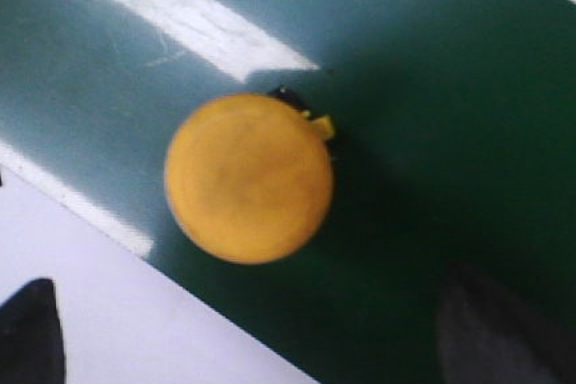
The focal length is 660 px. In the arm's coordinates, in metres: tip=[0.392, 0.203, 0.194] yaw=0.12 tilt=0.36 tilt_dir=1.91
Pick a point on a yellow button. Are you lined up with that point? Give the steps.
Yellow button: at (250, 179)
Spot straight below the gripper: (281, 238)
Offset right in the image ≈ -0.004 m
Offset up in the image ≈ 0.024 m
Image right, in the arm's axes = (cos(yaw), sin(yaw)) = (cos(0.12), sin(0.12)) = (0.993, 0.120)
Image up, in the arm's axes = (-sin(yaw), cos(yaw)) = (-0.120, 0.993)
Move = offset right * image right + offset up * image up = -0.004 * (0.993, 0.120) + 0.024 * (-0.120, 0.993) = (-0.007, 0.023) m
Goal = tip + move = (0.392, 0.203) + (-0.007, 0.023) = (0.385, 0.226) m
Length of the move = sqrt((-0.007)^2 + 0.023^2) = 0.024 m
Lined up (within 0.02 m)? 0.024 >= 0.02, so no
